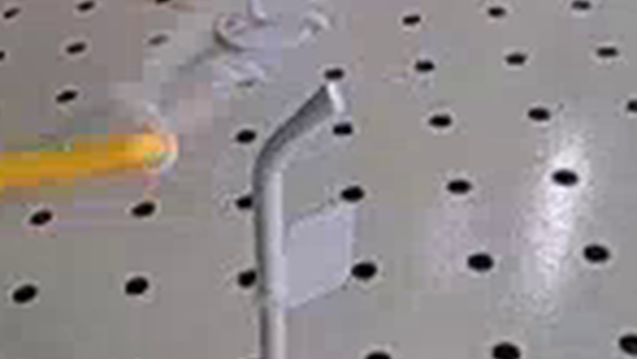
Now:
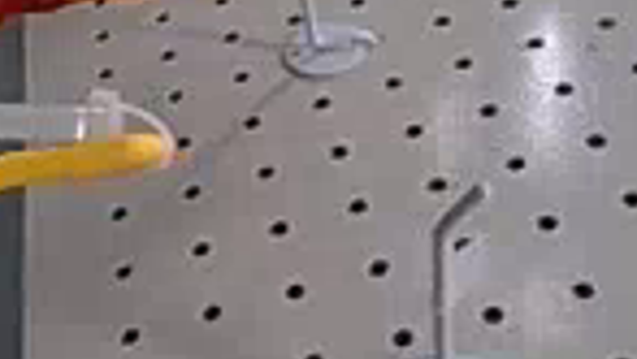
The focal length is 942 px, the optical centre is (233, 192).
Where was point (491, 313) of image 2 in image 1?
out of view
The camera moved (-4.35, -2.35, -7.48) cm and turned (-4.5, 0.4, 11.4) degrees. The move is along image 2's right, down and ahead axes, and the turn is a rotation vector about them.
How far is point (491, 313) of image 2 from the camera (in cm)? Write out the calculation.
Match in image 1: out of view, so can't triangulate
Depth by eye ≈ 29.4 cm
